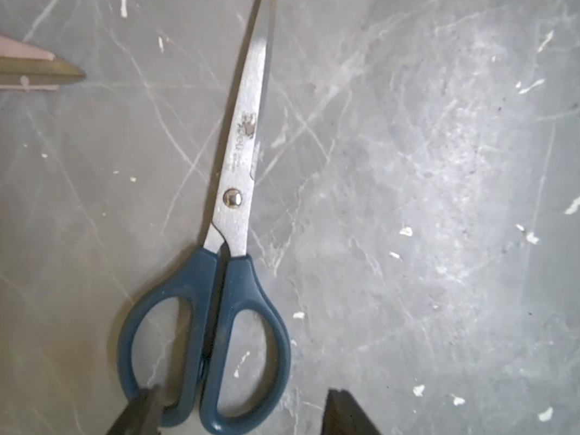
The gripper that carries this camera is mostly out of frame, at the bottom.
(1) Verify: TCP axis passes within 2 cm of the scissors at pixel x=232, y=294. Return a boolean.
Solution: True
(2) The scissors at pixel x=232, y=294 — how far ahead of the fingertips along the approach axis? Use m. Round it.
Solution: 0.05 m
